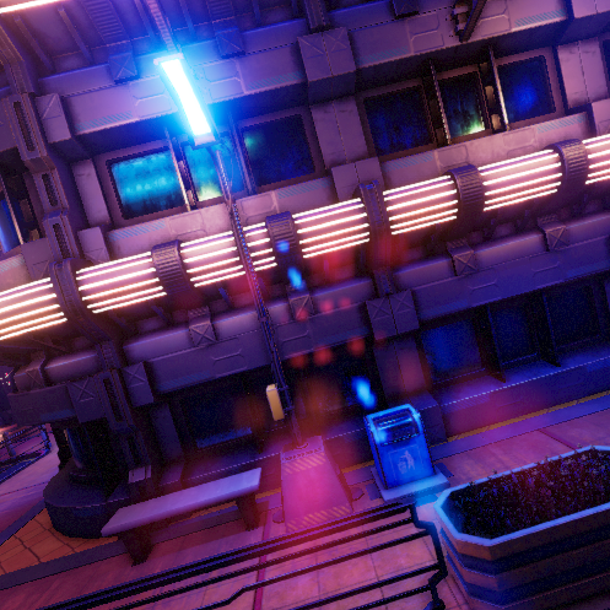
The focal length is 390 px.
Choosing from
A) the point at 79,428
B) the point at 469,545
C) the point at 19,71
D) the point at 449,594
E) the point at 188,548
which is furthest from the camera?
the point at 79,428

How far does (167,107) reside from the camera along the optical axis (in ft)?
23.6

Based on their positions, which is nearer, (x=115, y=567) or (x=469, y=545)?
(x=469, y=545)

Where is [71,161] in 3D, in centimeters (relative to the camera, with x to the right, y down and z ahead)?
(-420, -257, 752)

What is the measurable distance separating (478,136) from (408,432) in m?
5.95

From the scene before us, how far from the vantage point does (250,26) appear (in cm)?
735

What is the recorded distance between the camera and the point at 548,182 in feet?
21.5

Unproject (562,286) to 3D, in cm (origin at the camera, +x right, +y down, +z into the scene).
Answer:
(538, -37, 794)

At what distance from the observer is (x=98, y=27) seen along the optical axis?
692 centimetres

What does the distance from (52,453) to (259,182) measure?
1450 cm

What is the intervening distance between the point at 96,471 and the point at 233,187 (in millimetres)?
6426

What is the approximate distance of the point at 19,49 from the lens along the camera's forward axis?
680cm

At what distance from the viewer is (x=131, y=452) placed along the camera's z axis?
7.11 meters

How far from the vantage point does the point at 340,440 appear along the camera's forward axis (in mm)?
7322

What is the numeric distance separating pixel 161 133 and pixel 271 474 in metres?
6.66

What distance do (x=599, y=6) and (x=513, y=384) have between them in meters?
7.10

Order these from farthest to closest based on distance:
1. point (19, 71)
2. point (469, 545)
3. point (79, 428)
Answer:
1. point (79, 428)
2. point (19, 71)
3. point (469, 545)

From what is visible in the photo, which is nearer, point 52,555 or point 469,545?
point 469,545

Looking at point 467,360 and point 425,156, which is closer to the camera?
point 425,156

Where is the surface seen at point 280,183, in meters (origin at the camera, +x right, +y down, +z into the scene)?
(-0.45, -2.32, 7.77)

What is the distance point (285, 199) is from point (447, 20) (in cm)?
435

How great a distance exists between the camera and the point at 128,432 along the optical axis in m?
7.04

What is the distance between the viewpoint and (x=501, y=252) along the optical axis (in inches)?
289
